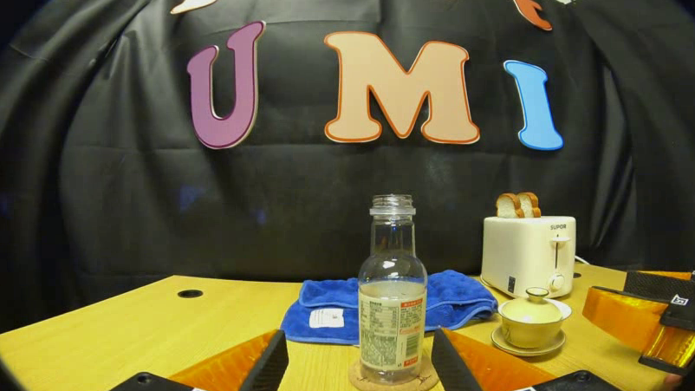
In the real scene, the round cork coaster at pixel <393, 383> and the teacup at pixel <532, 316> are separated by 158 millimeters, point to point.
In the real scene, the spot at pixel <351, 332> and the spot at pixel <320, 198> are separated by 328 millimeters, point to point.
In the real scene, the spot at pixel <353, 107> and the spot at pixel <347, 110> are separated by 17 millimeters, point to point.
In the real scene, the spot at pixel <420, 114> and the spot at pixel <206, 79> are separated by 521 millimeters, point to point.
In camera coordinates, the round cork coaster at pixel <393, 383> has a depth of 189 millimeters.
